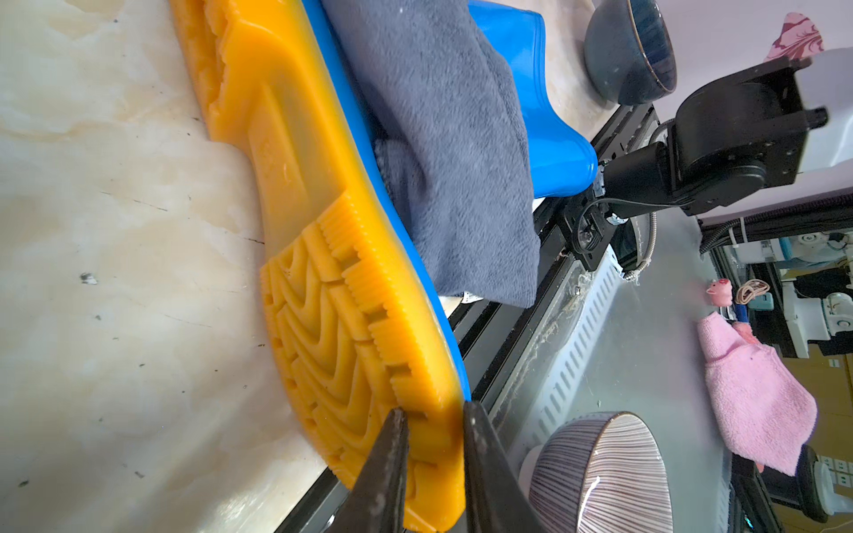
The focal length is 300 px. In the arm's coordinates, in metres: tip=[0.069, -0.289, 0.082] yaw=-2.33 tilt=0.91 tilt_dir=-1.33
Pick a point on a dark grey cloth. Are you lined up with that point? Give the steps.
Dark grey cloth: at (433, 76)
Going straight down, the gripper lands at: (429, 424)
Offset right in the picture: about -0.004 m
Offset up in the picture: about 0.118 m
Picture right, in the arm's axes = (cos(yaw), sin(yaw)) = (cos(-2.33), sin(-2.33)) = (-0.688, -0.725)
Picture up, in the arm's axes = (-sin(yaw), cos(yaw)) = (0.725, -0.688)
Move = offset right * picture right + offset up * picture up = -0.004 * (-0.688, -0.725) + 0.118 * (0.725, -0.688) = (0.088, -0.078) m
Target = tip + move = (0.069, -0.289) + (0.088, -0.078) = (0.157, -0.367) m
Length of the move = sqrt(0.088^2 + (-0.078)^2) = 0.118 m
Lined up (within 0.02 m)? 0.118 >= 0.02, so no
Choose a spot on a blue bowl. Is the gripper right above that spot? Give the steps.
Blue bowl: at (629, 54)
Going straight down, the gripper lands at: (429, 424)
Offset right in the picture: about 0.273 m
Offset up in the picture: about 0.310 m
Picture right, in the arm's axes = (cos(yaw), sin(yaw)) = (cos(-2.33), sin(-2.33)) = (-0.688, -0.725)
Picture up, in the arm's axes = (-sin(yaw), cos(yaw)) = (0.725, -0.688)
Move = offset right * picture right + offset up * picture up = 0.273 * (-0.688, -0.725) + 0.310 * (0.725, -0.688) = (0.037, -0.411) m
Target = tip + move = (0.069, -0.289) + (0.037, -0.411) = (0.106, -0.700) m
Length of the move = sqrt(0.037^2 + (-0.411)^2) = 0.413 m
Lined up (within 0.02 m)? 0.413 >= 0.02, so no
